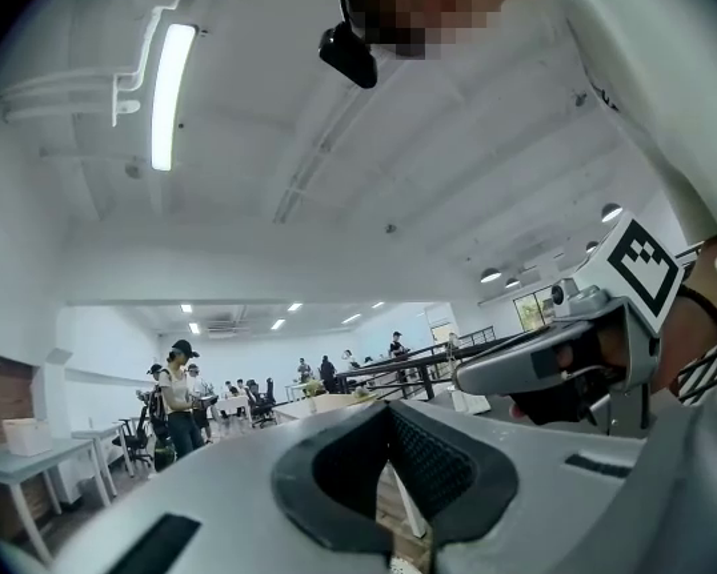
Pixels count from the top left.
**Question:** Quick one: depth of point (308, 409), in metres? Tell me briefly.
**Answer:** Measured from the camera, point (308, 409) is 1.877 m away.

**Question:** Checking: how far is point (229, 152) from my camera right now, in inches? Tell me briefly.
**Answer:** Seen from the camera, point (229, 152) lies at a depth of 75.2 in.

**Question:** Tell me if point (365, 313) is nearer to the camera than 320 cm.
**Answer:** Nope

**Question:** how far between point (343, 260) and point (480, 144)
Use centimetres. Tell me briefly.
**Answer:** As the crow flies, point (343, 260) to point (480, 144) is 305.2 cm.

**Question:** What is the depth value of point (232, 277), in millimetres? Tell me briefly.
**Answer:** Point (232, 277) appears at a camera distance of 2464 mm.

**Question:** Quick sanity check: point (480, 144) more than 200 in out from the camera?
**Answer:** Nope

